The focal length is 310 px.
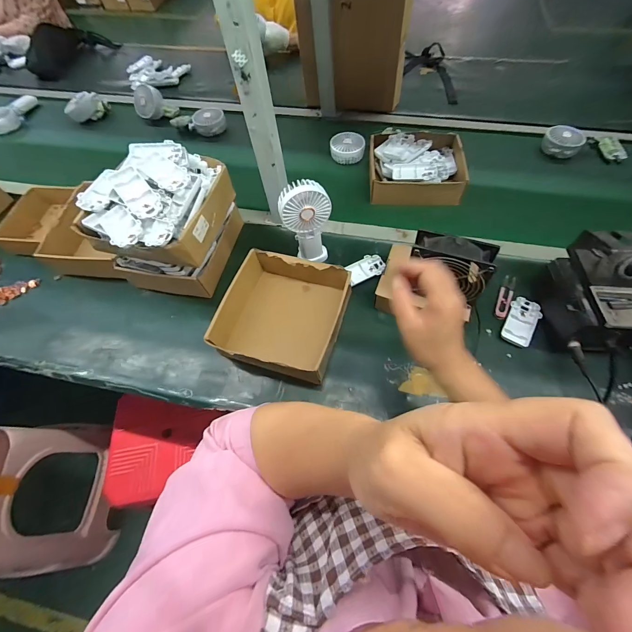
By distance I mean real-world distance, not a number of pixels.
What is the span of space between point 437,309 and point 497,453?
0.22 metres

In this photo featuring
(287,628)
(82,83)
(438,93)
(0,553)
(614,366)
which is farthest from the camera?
(82,83)

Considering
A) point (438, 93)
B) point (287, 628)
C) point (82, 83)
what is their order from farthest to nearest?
point (82, 83)
point (438, 93)
point (287, 628)

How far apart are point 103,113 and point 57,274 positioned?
63.7 cm

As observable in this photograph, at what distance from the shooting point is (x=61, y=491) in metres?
1.12

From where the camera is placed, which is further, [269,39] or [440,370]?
[269,39]

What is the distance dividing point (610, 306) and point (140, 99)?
4.019ft

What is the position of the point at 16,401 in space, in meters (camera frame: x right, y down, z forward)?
(-1.083, 0.305, 1.199)

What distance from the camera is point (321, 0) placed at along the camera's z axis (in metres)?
0.69

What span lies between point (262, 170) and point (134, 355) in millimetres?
414

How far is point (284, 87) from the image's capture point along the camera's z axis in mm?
1271

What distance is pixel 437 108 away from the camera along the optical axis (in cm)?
95.7

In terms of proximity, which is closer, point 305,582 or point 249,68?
point 305,582

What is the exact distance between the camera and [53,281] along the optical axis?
0.70m

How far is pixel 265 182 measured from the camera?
58.9 centimetres

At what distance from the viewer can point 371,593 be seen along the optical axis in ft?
0.71

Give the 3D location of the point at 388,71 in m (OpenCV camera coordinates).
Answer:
(0.197, -0.664, 0.798)

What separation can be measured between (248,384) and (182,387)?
11.5 cm

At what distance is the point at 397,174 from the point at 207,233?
428 mm

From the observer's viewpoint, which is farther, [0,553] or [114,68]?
[114,68]

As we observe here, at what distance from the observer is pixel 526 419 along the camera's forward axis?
0.364 ft

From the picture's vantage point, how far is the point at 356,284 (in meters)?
0.62

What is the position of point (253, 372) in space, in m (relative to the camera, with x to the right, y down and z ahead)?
(-0.109, 0.097, 0.557)
